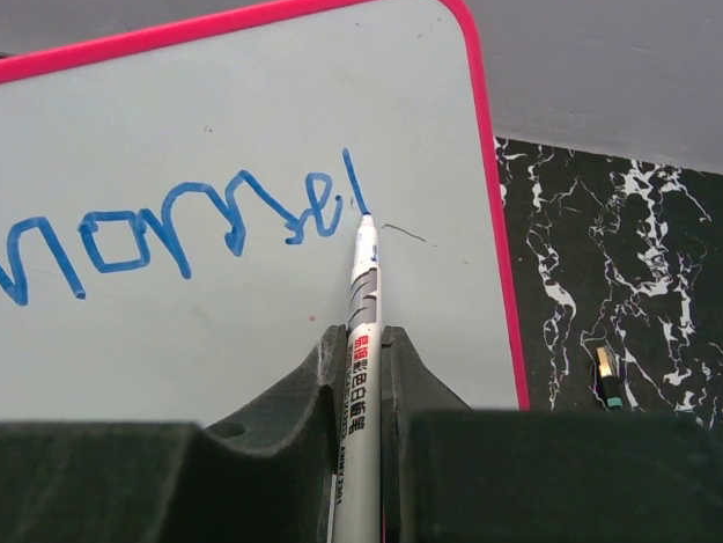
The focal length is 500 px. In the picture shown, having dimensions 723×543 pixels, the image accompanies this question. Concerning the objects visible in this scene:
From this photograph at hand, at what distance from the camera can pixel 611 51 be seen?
41.6cm

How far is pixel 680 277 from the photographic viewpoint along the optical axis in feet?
1.31

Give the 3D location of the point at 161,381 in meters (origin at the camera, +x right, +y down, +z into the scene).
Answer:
(-0.070, 0.039, 0.180)

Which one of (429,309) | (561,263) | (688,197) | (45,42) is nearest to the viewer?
(429,309)

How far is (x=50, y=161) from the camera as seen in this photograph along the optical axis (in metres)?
0.15

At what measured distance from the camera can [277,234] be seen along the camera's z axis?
0.18 meters

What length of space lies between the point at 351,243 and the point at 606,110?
38.3cm

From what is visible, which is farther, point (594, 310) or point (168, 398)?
point (594, 310)

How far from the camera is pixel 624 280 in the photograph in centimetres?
40.0

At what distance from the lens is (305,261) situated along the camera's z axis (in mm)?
182

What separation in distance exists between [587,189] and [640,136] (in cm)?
7.7

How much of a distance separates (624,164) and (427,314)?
0.37 m

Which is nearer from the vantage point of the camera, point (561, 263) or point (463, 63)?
point (463, 63)

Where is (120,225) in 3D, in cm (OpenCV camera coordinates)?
(-7.5, -1.5, 16.2)

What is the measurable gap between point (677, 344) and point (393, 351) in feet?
1.13

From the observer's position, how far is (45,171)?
153 mm

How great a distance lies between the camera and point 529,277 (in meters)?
0.41
